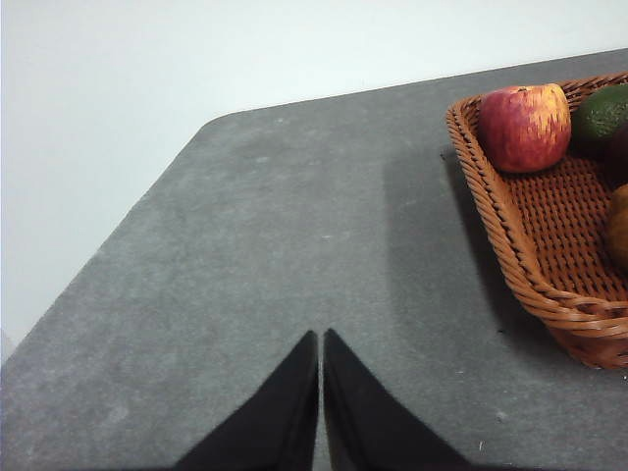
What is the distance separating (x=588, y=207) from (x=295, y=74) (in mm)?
494

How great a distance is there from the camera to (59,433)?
260mm

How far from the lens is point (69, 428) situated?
26.2 centimetres

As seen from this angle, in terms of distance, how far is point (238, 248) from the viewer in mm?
388

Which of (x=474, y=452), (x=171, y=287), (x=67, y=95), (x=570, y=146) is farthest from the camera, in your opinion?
(x=67, y=95)

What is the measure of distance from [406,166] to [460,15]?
1.030ft

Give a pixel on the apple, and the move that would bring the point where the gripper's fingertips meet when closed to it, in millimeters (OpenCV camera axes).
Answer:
(525, 126), offset (155, -114, 219)

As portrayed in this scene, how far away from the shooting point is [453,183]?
0.410 metres

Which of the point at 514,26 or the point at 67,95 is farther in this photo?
the point at 67,95

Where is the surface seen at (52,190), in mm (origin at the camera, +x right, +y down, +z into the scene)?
(-499, -84, 832)

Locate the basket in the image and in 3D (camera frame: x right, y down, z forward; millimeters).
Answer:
(519,255), at (98, 10, 221)

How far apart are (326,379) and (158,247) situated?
1.131ft

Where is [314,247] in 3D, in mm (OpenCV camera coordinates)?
(-6, 10, 368)

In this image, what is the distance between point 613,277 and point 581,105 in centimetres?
17.2

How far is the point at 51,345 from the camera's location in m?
0.328

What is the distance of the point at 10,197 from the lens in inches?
33.07

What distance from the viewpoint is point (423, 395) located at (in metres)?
0.236

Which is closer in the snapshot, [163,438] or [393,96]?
[163,438]

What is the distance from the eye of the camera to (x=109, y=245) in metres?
0.437
